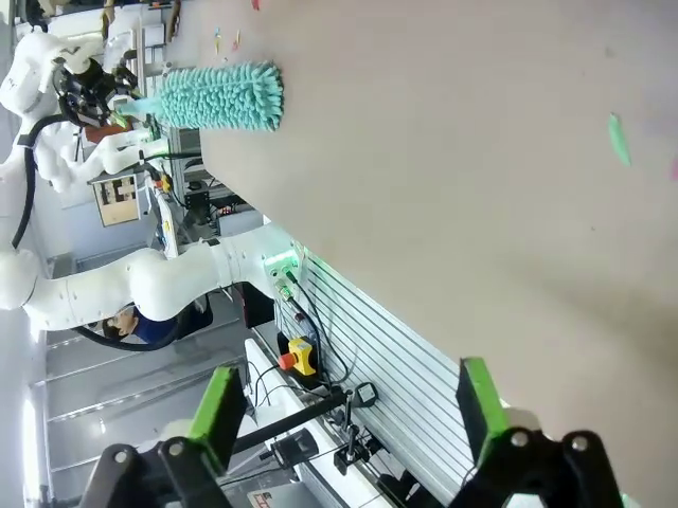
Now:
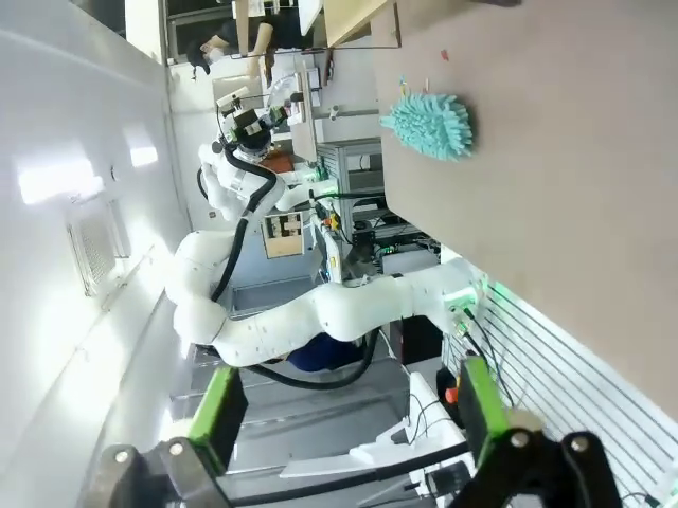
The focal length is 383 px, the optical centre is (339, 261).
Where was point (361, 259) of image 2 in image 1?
[198, 222]
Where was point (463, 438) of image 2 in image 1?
[302, 405]
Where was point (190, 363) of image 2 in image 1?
[42, 346]
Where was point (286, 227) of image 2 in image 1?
[120, 191]
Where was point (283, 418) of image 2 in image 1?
[139, 393]
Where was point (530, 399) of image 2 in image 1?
[363, 363]
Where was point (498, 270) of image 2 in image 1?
[305, 235]
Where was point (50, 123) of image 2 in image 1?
out of view
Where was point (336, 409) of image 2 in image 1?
[190, 376]
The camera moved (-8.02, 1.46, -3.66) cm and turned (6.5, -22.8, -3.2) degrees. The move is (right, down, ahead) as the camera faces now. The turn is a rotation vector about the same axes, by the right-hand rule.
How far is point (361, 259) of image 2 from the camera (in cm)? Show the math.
Match in image 1: (198, 222)
Lens distortion: too large to triangulate
Depth ~ 274.1 cm
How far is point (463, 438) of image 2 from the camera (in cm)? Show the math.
Match in image 1: (302, 405)
Lens distortion: too large to triangulate
Depth ~ 89.1 cm
